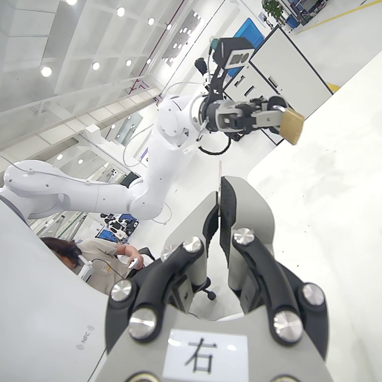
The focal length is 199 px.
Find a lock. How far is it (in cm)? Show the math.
Location: (292, 124)
Edge pixels: (287, 141), (294, 111)
Apparent span = √((294 − 287)² + (141 − 111)²) = 31 px
True span ≈ 4.0 cm
Depth = focal length × true span / apparent span = 199 × 4.0 / 31 = 25.7 cm
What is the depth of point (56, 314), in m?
0.310
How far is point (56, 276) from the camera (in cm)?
35.5
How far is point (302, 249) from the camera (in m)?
0.303
